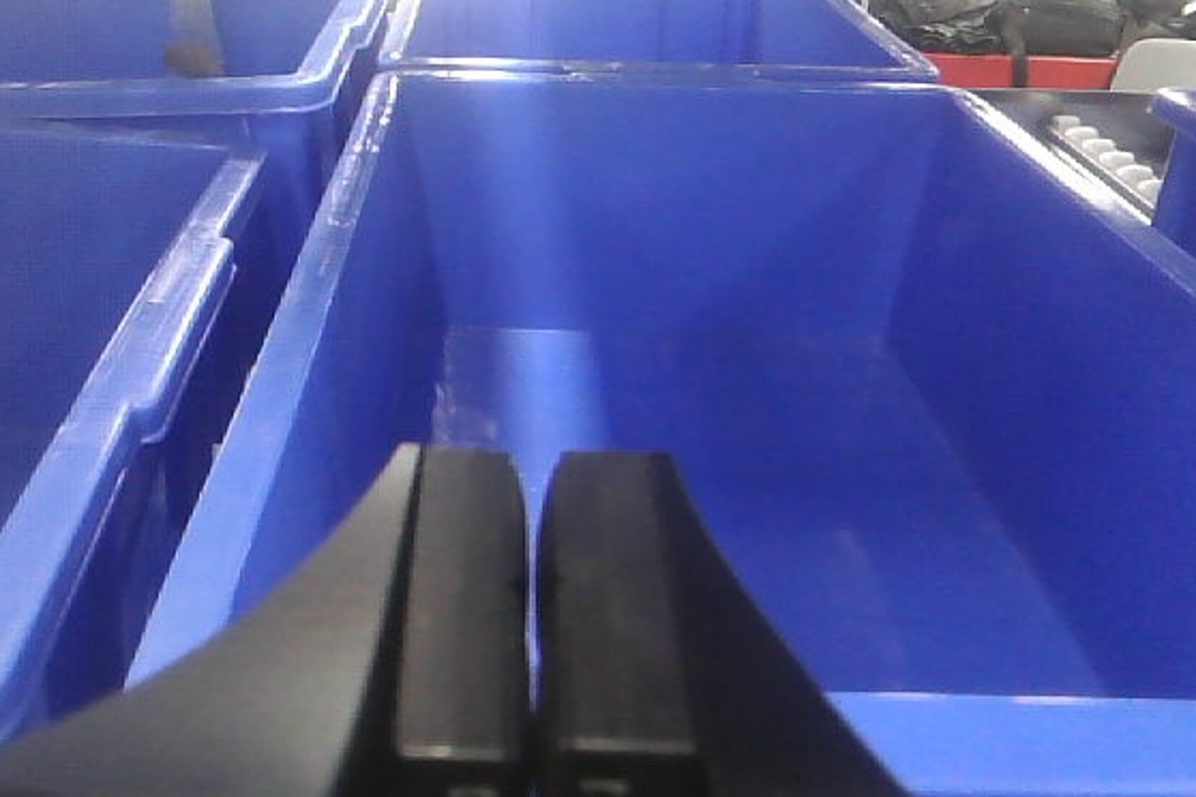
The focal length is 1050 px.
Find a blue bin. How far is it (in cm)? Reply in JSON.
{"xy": [498, 3], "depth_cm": 103.7}
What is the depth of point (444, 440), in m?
0.558
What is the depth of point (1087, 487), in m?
0.456
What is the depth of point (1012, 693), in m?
0.429
